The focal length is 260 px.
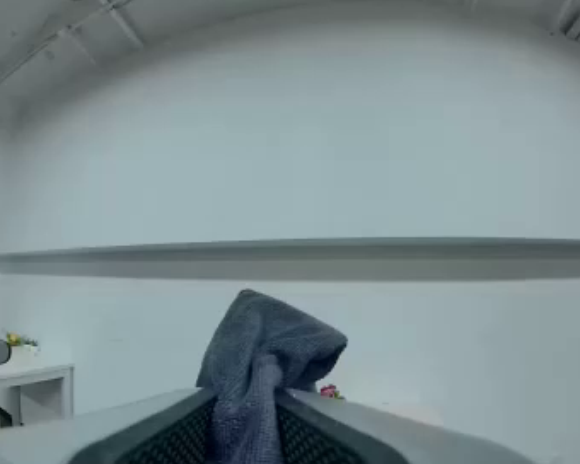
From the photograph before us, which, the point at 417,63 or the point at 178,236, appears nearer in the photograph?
the point at 178,236

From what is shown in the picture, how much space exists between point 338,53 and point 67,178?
6.046 ft

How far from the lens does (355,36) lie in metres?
1.333

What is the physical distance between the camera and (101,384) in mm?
1079

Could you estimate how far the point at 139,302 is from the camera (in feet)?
3.937

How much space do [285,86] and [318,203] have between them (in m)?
0.684

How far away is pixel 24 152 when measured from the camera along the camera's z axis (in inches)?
61.41

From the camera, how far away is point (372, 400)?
93.7 cm

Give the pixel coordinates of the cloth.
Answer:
[261, 347]

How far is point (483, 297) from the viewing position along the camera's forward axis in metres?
1.033

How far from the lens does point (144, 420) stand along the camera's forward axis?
57mm

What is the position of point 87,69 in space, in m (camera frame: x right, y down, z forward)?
(-1.699, -1.518, 1.682)

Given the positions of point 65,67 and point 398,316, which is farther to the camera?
point 65,67

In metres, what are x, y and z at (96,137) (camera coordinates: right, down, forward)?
(-1.257, -0.675, 1.396)

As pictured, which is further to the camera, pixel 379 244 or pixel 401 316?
pixel 379 244

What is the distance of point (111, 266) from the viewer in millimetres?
1280

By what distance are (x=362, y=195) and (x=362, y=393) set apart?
0.834m

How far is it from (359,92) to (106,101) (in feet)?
5.482
